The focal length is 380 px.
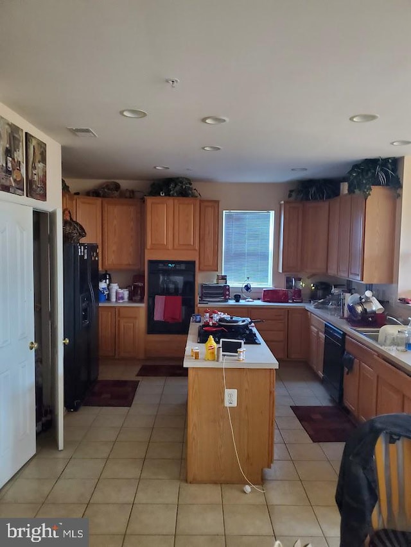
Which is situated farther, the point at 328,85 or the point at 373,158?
the point at 373,158

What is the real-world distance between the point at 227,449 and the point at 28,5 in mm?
2703

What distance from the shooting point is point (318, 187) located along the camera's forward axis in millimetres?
5348

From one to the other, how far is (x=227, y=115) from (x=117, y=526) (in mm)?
2729

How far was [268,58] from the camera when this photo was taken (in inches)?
73.1

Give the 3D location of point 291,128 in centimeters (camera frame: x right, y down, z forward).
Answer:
(67, -114, 298)

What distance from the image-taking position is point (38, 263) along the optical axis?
329cm

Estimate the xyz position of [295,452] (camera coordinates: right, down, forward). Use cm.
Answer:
(73, 146, 310)

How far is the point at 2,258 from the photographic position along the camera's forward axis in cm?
251

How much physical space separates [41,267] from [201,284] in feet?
9.31

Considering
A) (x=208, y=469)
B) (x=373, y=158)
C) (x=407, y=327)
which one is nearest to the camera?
(x=208, y=469)

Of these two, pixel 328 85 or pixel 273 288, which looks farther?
pixel 273 288

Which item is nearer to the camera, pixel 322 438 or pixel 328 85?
pixel 328 85

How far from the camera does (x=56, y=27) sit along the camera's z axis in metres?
1.63

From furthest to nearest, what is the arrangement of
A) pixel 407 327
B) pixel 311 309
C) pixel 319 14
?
pixel 311 309, pixel 407 327, pixel 319 14

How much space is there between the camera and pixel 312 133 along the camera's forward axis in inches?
122

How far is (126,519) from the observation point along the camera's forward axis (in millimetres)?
2307

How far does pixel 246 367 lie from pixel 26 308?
166 cm

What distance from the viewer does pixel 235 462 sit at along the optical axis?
267 cm

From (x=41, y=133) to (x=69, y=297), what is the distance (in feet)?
4.93

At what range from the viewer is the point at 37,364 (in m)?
3.33

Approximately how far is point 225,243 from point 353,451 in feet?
14.9

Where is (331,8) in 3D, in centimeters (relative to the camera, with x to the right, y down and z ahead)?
(49, -102, 147)
